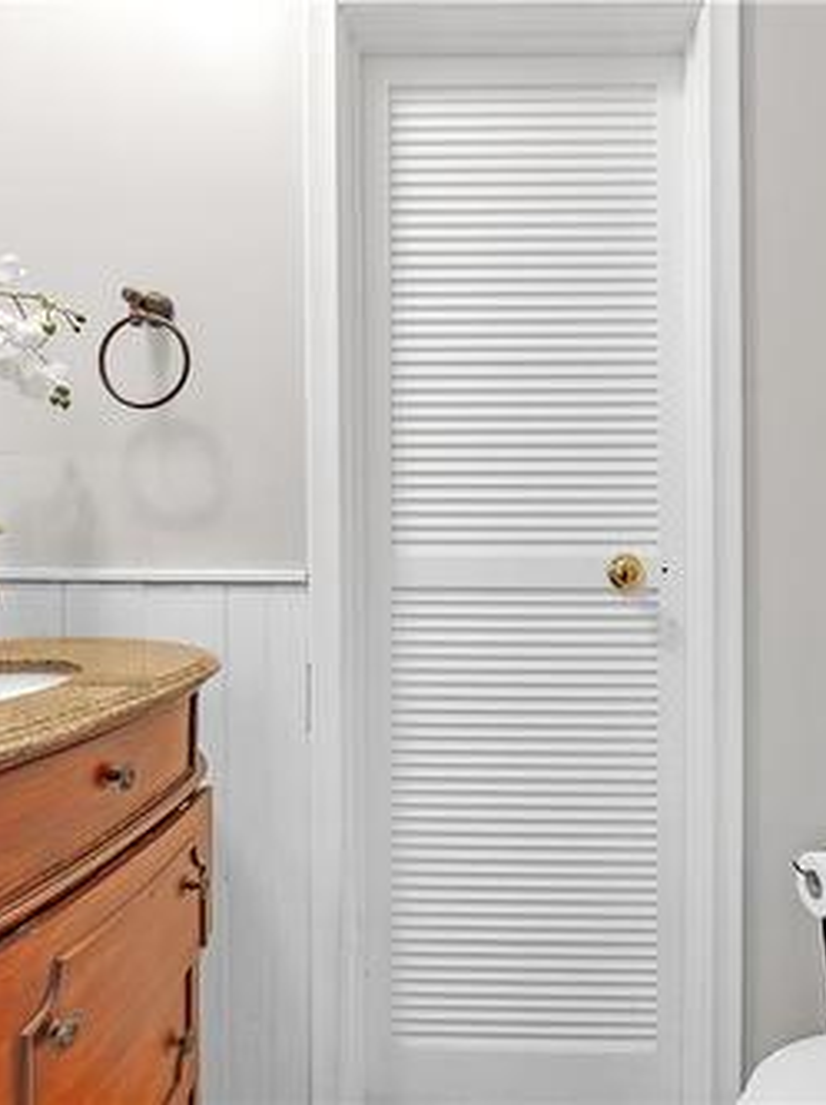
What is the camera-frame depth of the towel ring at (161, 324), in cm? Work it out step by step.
Edge pixels: (142, 289), (142, 411)
Actual span across the view ≈ 20.2 cm
Span in pixels = 411 - 289 = 122 px
Focal length ≈ 890 px
Depth = focal length · actual span / span in pixels = 890 · 20.2 / 122 = 147.4 cm
